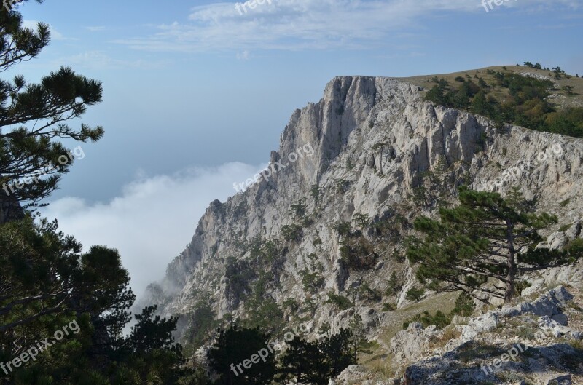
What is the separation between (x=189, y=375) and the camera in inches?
967

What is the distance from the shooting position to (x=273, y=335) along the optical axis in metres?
72.8

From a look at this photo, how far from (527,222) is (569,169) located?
46775 mm

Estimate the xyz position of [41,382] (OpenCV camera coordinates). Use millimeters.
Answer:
(-4881, 3708, 7793)

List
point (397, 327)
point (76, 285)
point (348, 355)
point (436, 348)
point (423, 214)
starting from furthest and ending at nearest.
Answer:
point (423, 214) > point (397, 327) > point (348, 355) > point (436, 348) > point (76, 285)

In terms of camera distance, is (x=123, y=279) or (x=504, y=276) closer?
(x=123, y=279)

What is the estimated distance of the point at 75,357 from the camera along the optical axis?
1038cm

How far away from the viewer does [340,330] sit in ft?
103

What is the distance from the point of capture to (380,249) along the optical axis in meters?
79.8

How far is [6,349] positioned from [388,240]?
2935 inches

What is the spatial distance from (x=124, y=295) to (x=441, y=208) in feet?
65.6

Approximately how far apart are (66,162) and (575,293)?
69.4ft

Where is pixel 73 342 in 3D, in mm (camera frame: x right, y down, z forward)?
(-5685, 3923, 10445)

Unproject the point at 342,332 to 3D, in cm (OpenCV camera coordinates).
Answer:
(397, 1082, 3092)

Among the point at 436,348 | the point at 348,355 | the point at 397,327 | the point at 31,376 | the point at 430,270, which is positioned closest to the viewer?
the point at 31,376

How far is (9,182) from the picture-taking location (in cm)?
1189

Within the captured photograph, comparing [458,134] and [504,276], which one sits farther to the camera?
[458,134]

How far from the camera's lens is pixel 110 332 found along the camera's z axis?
23844mm

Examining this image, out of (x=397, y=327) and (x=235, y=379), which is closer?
(x=235, y=379)

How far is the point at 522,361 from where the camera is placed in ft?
37.8

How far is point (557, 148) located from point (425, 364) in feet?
193

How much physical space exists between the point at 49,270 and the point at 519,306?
15.6 meters

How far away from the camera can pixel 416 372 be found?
41.3ft
